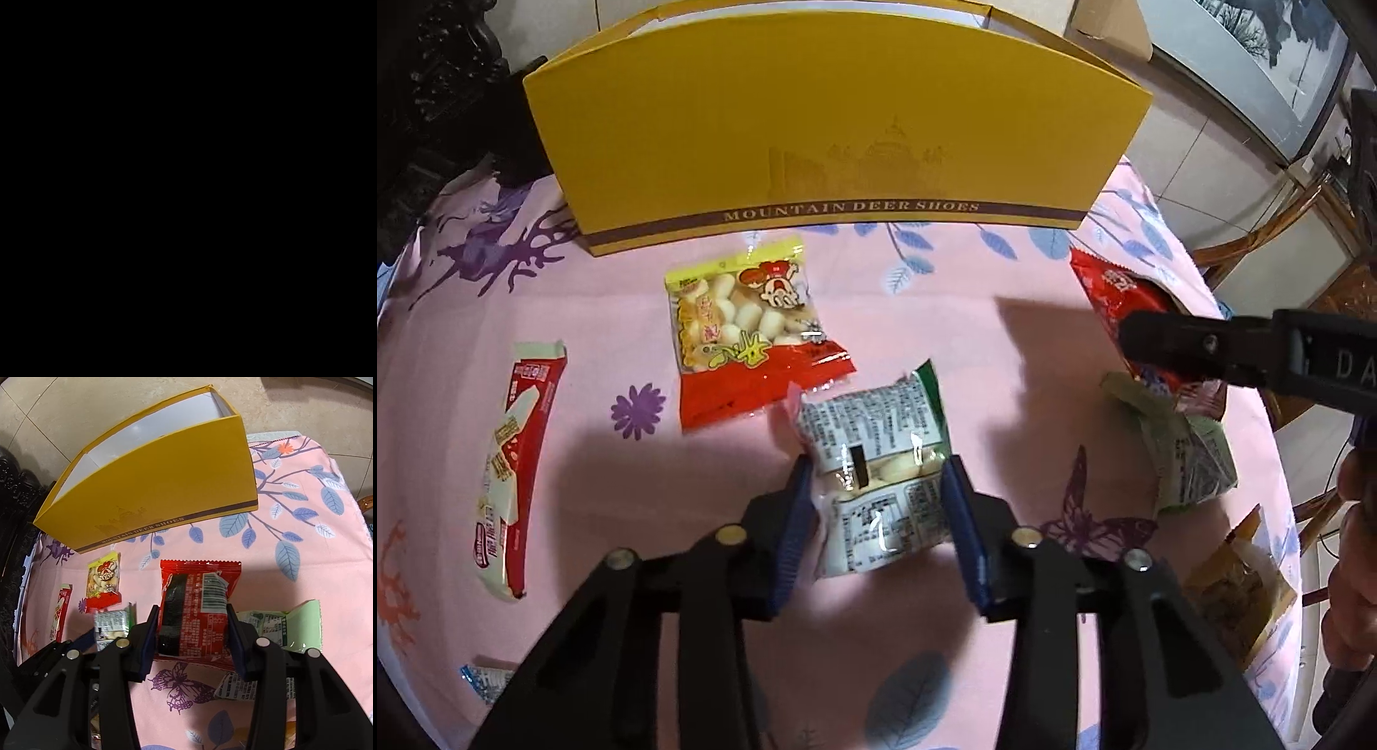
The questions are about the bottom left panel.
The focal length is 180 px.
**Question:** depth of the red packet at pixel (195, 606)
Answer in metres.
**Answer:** Looks like 0.108m.

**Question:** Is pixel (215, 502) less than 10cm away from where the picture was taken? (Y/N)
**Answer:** N

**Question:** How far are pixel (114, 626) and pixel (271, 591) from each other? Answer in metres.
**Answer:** I'd say 0.170m.

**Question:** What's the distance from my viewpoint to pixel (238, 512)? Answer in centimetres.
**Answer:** Maybe 19.7cm.

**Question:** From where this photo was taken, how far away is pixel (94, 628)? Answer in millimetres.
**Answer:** 185mm.

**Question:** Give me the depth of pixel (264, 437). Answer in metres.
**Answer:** It's 0.248m away.

